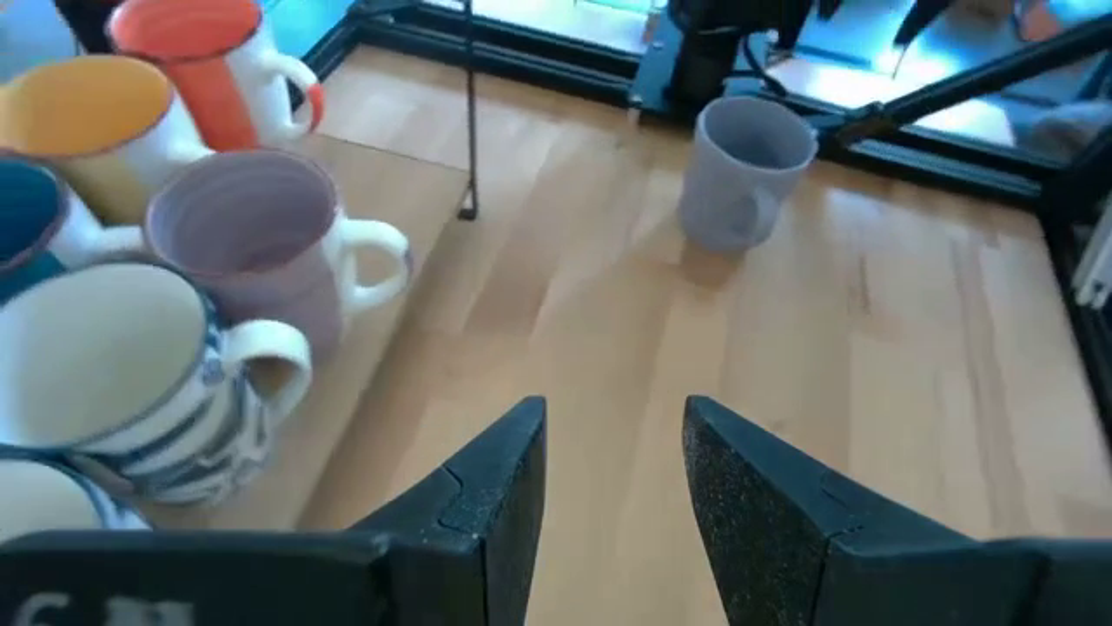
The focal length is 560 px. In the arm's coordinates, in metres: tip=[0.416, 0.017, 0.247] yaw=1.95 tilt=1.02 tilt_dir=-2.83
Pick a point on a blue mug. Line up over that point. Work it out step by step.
Blue mug: at (56, 240)
Spot straight below the gripper: below the picture
Error right in the picture ≈ -0.224 m
Error up in the picture ≈ 0.126 m
Picture right, in the arm's axes = (cos(yaw), sin(yaw)) = (cos(1.95), sin(1.95)) = (-0.370, 0.929)
Picture up, in the arm's axes = (-sin(yaw), cos(yaw)) = (-0.929, -0.370)
Move = error right × picture right + error up × picture up = -0.224 × (-0.370, 0.929) + 0.126 × (-0.929, -0.370) = (-0.034, -0.255) m
New position = tip + move = (0.416, 0.017) + (-0.034, -0.255) = (0.382, -0.238) m
Distance to move = √((-0.034)² + (-0.255)²) = 0.257 m
Lined up before moving (within 0.02 m)? 0.257 ≥ 0.02, so no
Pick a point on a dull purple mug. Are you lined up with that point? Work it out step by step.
Dull purple mug: at (249, 226)
Spot straight below the gripper: below the picture
Error right in the picture ≈ -0.166 m
Error up in the picture ≈ 0.173 m
Picture right, in the arm's axes = (cos(yaw), sin(yaw)) = (cos(1.95), sin(1.95)) = (-0.370, 0.929)
Picture up, in the arm's axes = (-sin(yaw), cos(yaw)) = (-0.929, -0.370)
Move = error right × picture right + error up × picture up = -0.166 × (-0.370, 0.929) + 0.173 × (-0.929, -0.370) = (-0.099, -0.218) m
New position = tip + move = (0.416, 0.017) + (-0.099, -0.218) = (0.317, -0.201) m
Distance to move = √((-0.099)² + (-0.218)²) = 0.239 m
Lined up (within 0.02 m)? 0.239 ≥ 0.02, so no
